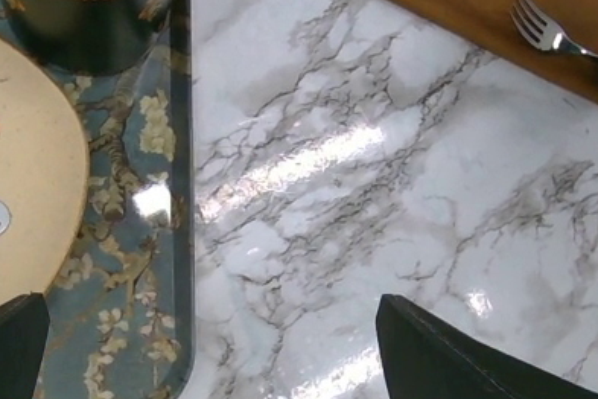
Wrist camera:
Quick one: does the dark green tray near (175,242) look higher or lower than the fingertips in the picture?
higher
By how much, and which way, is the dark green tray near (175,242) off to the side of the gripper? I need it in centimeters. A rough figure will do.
3 to the left
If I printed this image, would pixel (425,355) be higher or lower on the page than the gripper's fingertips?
lower
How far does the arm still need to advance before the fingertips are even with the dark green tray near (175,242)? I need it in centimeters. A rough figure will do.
16
